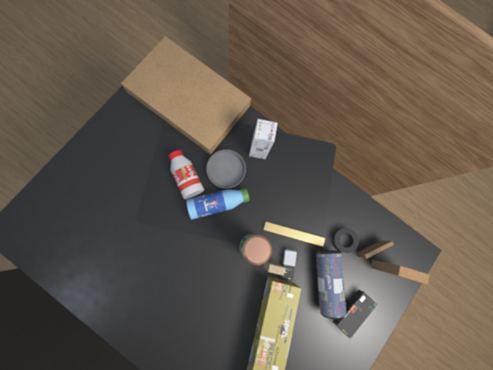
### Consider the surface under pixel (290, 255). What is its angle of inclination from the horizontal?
0 deg.

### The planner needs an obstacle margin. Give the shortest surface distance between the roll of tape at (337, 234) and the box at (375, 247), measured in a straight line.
12 millimetres.

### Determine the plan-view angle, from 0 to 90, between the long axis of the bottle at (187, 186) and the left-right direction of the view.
64 deg.

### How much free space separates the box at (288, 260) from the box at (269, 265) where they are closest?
9 millimetres.

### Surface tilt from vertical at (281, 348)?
90 deg.

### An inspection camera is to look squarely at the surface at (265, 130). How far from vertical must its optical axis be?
0 deg.

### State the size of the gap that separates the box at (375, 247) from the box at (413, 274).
21 millimetres.

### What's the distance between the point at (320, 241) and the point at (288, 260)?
86 millimetres.

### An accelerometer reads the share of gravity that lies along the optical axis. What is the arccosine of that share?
10 deg.

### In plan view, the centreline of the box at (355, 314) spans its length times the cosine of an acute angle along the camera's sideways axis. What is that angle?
46 deg.

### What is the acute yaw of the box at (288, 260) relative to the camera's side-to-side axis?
81 deg.

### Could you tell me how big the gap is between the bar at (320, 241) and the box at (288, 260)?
24 millimetres.

